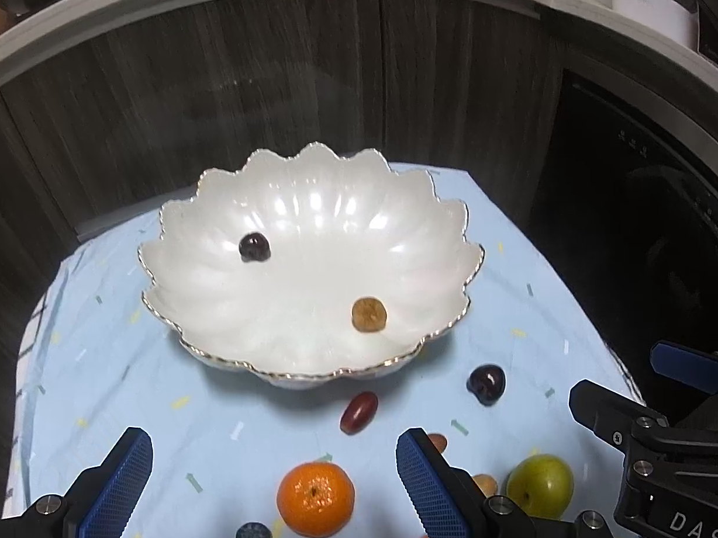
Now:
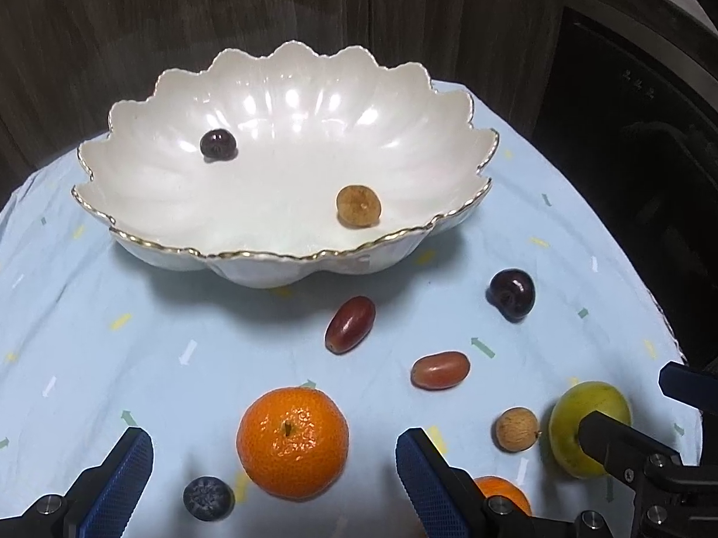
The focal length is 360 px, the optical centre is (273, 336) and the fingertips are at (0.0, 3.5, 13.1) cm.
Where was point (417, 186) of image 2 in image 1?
[416, 291]
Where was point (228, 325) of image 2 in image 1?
[267, 410]
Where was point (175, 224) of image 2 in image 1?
[221, 321]
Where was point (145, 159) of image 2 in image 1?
[194, 258]
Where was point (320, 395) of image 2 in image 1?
[336, 468]
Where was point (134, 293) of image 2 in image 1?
[190, 379]
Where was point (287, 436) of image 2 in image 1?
[313, 496]
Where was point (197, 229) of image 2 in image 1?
[240, 328]
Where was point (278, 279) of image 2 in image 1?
[306, 386]
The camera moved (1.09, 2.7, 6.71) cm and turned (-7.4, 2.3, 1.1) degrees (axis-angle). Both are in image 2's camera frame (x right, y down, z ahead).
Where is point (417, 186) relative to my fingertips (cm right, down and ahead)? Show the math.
In image 1: (416, 291)
Lens distortion: too large to triangulate
Estimated depth ≈ 22.4 cm
Right of the camera ≈ 10.1 cm
Down from the camera ≈ -10.6 cm
From the fingertips = (right, down, depth) - fingertips = (10.1, -10.6, 22.4) - (0.0, 3.5, 13.1) = (10.1, -14.1, 9.3) cm
Between the fingers? no
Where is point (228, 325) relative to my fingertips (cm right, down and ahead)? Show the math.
In image 1: (267, 410)
Lens distortion: small
With the camera's turn undone = (267, 410) rotated by (7.4, -2.3, -1.1) degrees = (254, 363)
Shift in y = 363 - 325 = 38 px
Pixels from centre = 363 - 336 = 27 px
Depth = (focal length · move down - pixels from centre · move ahead) / shift = (360 · 2.7 - 27 · 6.71) / 38 = (972 - 181.17) / 38 = 790.83 / 38 = 20.8 cm
Right of the camera = (x - centre x) · depth / focal length = (228 - 273) · 20.8 / 360 = -2.6 cm
Down from the camera = (y - centre y) · depth / focal length = (325 - 336) · 20.8 / 360 = -0.6 cm
From the fingertips = (right, down, depth) - fingertips = (-2.6, -0.6, 20.8) - (0.0, 3.5, 13.1) = (-2.6, -4.1, 7.7) cm
Between the fingers? no
